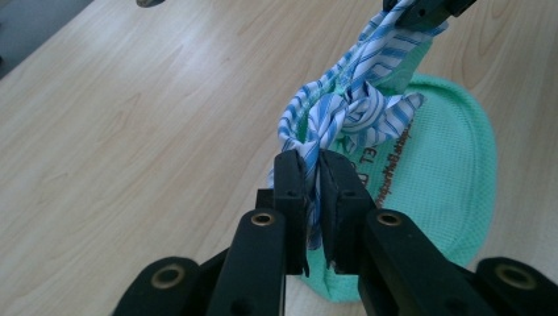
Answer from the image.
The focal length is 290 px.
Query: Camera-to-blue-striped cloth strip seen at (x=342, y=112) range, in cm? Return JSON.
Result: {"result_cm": 10.2}
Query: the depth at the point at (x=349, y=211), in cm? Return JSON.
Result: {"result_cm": 7.4}
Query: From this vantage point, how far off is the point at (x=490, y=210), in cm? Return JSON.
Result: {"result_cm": 18.2}
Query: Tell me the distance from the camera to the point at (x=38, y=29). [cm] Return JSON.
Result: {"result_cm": 134.9}
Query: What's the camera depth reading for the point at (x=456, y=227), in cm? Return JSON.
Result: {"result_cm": 18.1}
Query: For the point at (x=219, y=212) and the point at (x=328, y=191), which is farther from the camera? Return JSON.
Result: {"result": "point at (x=219, y=212)"}
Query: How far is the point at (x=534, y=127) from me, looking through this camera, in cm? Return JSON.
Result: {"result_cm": 20.5}
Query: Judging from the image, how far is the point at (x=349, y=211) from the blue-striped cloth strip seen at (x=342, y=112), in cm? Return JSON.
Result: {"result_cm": 4.2}
